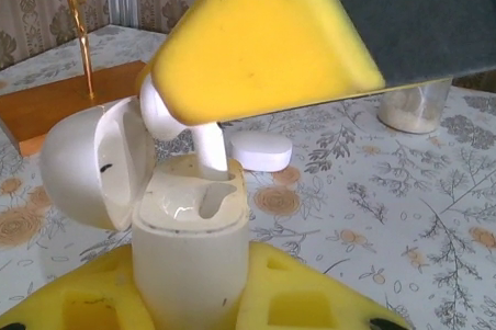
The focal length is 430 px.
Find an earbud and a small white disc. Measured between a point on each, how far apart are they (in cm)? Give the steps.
Earbud: pixel (204, 139), depth ~ 8.7 cm
Small white disc: pixel (261, 150), depth ~ 39.9 cm
Gap across the image ~ 7.0 cm
Depth gap = 39.9 - 8.7 = 31.2 cm
Straight-line distance = sqrt(gap across the image**2 + depth gap**2) = sqrt(7.0**2 + 31.2**2) = 32.0 cm
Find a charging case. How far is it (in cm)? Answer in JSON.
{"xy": [191, 268], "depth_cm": 6.5}
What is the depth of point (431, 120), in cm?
46.5
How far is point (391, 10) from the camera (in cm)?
7.2
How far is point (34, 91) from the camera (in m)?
0.53
